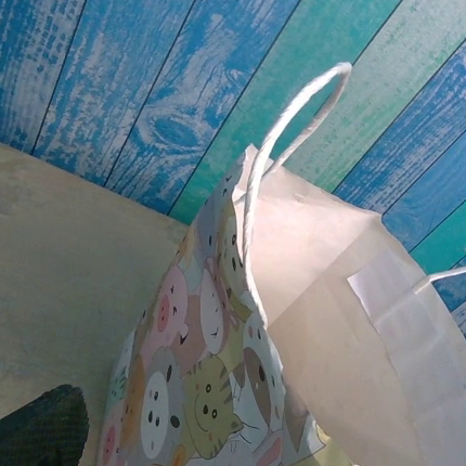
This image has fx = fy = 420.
the bag at (x=211, y=434) camera depth = 199 mm
the bag at (x=211, y=434) left-right relation to gripper = Left
the bag at (x=211, y=434) above/below tool axis (wrist cam) = Down by 92 mm
